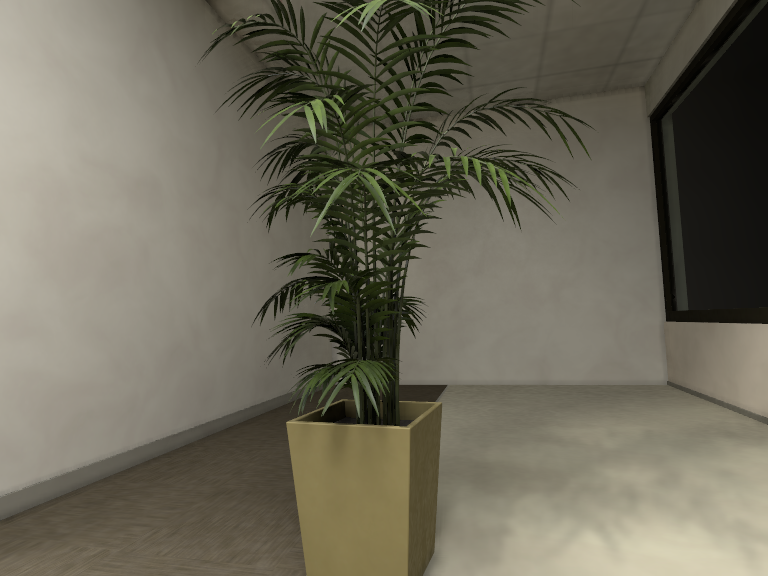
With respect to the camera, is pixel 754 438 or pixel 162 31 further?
pixel 162 31

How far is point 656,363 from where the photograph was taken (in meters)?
3.942

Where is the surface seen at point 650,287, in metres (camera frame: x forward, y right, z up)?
(3.992, 2.365, 0.004)

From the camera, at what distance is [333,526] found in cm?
105.0

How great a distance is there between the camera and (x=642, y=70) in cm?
385.1

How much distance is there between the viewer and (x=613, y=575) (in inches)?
42.97

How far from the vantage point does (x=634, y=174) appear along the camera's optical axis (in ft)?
13.394

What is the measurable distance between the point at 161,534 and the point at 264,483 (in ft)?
1.534

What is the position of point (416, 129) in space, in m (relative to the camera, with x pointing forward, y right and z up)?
(4.613, 0.333, 1.626)

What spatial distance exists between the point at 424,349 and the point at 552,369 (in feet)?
3.938

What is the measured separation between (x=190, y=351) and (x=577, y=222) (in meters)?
3.457

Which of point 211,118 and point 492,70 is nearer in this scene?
point 211,118

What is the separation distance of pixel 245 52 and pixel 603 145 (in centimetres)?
319.3

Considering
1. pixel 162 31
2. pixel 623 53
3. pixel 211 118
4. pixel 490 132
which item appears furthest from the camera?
pixel 490 132

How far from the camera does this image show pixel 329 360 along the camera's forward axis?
4.604 m

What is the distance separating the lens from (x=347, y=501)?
3.400 ft

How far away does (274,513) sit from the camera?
151.8cm

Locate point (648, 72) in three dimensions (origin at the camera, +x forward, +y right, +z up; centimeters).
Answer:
(388.6, 228.5, 186.2)

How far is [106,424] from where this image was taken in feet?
6.492

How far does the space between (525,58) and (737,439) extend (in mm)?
3004

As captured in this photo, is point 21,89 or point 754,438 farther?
point 754,438

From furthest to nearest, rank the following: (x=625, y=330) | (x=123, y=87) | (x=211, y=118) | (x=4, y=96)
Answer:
(x=625, y=330) > (x=211, y=118) > (x=123, y=87) > (x=4, y=96)

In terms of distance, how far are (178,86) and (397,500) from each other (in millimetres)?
2549
